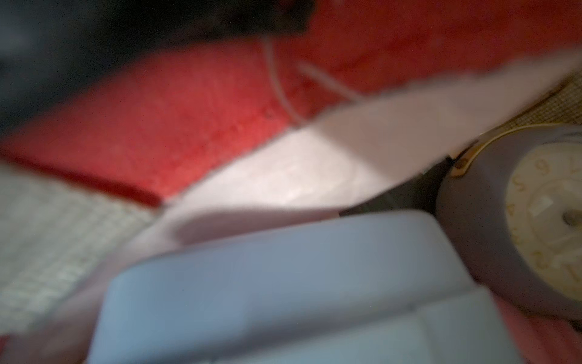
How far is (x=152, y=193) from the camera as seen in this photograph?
49 mm

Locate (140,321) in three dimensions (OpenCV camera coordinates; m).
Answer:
(-0.033, 0.029, 0.045)

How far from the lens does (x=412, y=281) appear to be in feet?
0.168

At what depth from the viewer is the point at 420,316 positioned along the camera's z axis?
47 mm

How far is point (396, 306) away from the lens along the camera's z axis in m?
0.048

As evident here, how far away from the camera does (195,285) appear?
4.5 cm

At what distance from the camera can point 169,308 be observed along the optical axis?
1.68 inches

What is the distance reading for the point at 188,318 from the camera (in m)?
0.043

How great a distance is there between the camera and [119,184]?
0.048 metres

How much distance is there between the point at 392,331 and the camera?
0.045 m
